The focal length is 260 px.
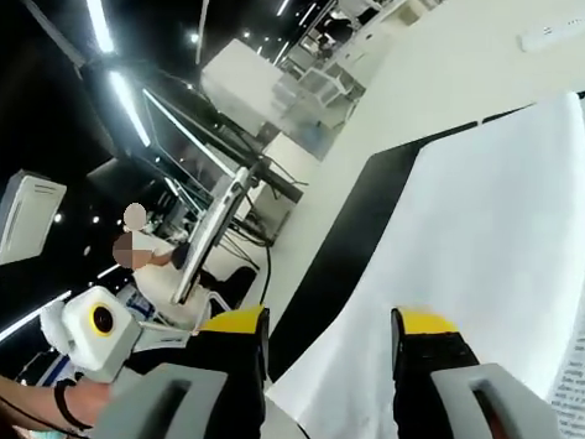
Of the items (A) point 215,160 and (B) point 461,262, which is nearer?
(B) point 461,262

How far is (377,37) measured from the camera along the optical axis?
1.85m

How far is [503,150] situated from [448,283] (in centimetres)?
12.0

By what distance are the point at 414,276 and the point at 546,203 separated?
0.376 feet

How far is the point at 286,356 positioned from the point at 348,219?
0.19m

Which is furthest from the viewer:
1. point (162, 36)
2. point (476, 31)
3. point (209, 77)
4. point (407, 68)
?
point (209, 77)

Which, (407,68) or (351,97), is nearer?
(407,68)

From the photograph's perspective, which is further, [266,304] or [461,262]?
[266,304]

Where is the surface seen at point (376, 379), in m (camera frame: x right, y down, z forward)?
(0.057, 0.118, 0.158)

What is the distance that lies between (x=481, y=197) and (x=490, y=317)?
97 mm

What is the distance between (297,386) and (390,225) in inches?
7.53

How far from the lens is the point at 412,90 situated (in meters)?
0.39

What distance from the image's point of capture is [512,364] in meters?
0.08

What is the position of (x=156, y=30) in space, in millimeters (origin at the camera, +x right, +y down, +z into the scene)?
(-1904, -2394, 2419)

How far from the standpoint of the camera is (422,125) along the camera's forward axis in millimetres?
303

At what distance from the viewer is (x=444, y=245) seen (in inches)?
6.89

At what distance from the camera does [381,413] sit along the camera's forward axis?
0.13 metres

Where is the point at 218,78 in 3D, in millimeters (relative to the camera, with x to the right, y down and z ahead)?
(-1329, -2347, 3858)

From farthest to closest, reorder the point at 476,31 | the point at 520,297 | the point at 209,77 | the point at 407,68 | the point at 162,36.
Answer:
the point at 209,77
the point at 162,36
the point at 407,68
the point at 476,31
the point at 520,297

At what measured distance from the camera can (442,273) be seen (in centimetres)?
16.3

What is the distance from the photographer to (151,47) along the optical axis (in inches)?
103.92

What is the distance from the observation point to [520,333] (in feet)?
0.28

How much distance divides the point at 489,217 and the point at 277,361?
27.1cm
